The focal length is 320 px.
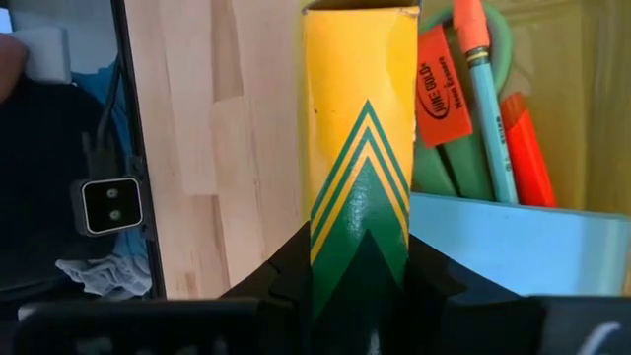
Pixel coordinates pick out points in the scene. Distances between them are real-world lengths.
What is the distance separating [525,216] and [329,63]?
0.356 feet

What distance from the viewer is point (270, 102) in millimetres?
202

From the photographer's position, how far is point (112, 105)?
11.55 inches

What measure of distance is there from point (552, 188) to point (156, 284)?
1.079ft

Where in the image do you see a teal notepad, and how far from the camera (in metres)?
[513,237], 0.129 metres

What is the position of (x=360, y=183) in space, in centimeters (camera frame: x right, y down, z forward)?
(0.8, 0.1, 6.5)

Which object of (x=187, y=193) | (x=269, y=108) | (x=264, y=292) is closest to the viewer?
(x=264, y=292)

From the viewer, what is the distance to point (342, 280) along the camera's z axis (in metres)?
0.069

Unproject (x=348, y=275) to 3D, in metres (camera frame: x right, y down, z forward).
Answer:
(0.006, 0.021, 0.069)

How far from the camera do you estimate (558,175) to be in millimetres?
129

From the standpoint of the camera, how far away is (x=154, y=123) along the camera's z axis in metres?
0.270

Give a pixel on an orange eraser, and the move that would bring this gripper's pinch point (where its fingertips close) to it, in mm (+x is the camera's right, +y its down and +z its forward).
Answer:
(436, 99), offset (37, -51, 23)

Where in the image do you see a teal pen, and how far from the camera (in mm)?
[483,90], 125 mm

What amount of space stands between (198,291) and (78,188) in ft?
0.425

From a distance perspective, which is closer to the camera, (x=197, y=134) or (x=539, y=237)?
(x=539, y=237)

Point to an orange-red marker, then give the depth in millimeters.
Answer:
(527, 148), 125 millimeters

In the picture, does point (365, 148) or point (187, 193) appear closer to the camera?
point (365, 148)

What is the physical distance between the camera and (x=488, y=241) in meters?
0.135

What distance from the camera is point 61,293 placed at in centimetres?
85.0

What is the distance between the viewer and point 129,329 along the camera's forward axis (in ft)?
0.115
